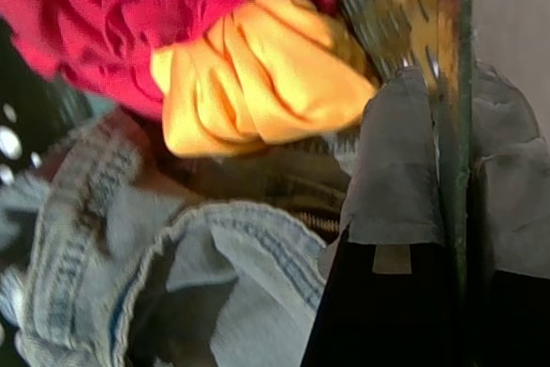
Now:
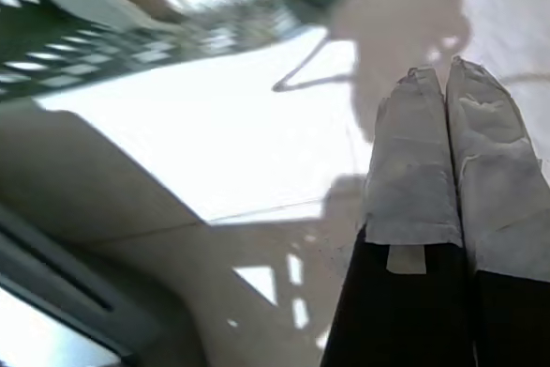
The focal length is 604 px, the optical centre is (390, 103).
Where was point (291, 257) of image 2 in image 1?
out of view
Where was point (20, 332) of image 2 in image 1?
out of view
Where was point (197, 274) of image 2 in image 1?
out of view
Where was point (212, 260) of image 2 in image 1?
out of view
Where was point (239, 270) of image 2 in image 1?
out of view
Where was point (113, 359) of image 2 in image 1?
out of view
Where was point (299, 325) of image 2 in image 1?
out of view
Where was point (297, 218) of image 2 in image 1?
out of view
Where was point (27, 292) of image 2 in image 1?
out of view
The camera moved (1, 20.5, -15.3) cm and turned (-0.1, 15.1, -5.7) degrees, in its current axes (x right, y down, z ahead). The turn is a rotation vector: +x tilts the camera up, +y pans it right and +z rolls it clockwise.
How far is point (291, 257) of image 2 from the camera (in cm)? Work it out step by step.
In image 1: out of view, so can't triangulate
Depth by eye ~ 63.3 cm
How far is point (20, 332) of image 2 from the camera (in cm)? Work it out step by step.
In image 1: out of view, so can't triangulate
Depth by eye ~ 35.6 cm
